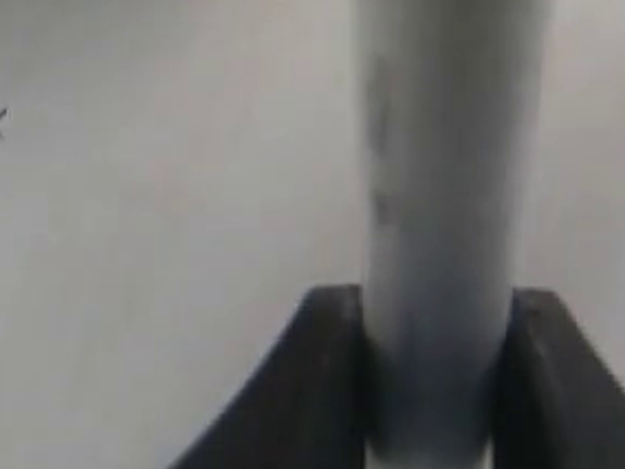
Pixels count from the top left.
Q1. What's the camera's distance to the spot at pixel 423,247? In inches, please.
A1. 3.8 inches

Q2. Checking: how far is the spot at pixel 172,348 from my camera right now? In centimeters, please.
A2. 31.0 centimeters

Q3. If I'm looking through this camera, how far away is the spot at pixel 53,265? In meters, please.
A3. 0.303 meters

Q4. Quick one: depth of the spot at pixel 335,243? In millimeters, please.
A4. 308 millimeters

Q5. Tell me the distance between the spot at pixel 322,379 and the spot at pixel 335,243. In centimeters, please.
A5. 21.2 centimeters

